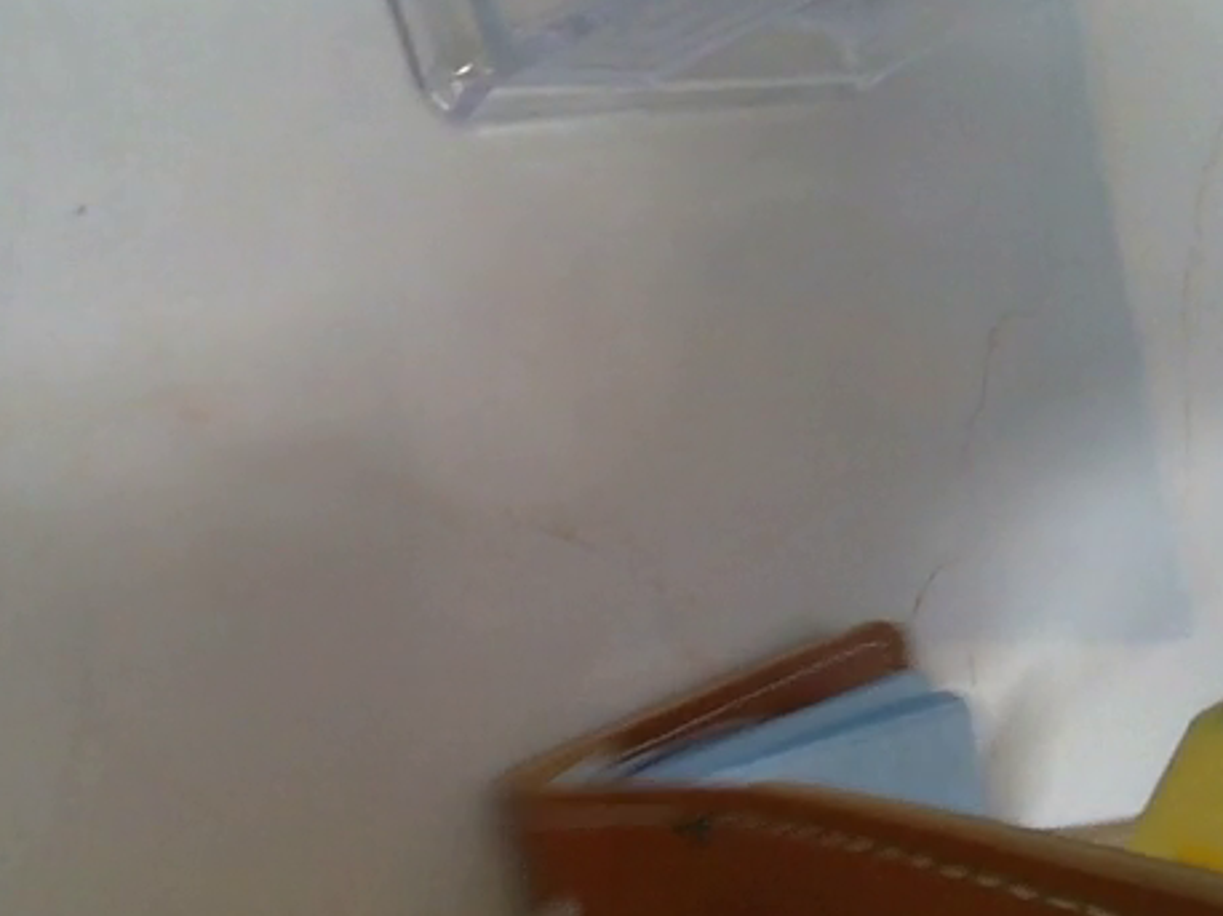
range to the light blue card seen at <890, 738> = 120 mm
